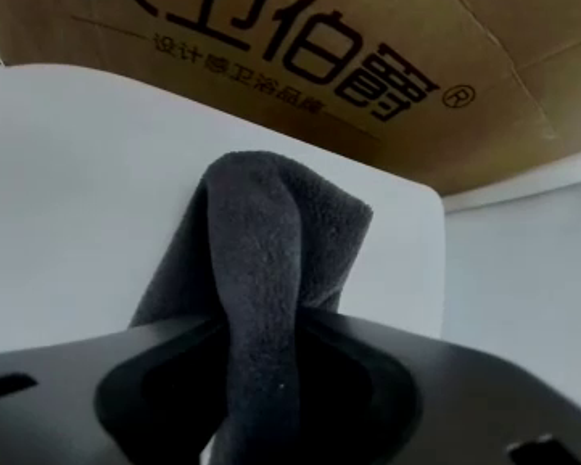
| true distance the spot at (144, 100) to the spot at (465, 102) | 0.285 m |
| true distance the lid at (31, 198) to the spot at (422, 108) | 0.329 m |
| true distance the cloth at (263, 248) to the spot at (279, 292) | 0.019 m |
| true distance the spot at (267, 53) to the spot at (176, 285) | 0.200 m |
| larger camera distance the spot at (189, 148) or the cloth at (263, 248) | the spot at (189, 148) |
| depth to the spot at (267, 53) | 0.179 m |
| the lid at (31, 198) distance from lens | 0.084 m |
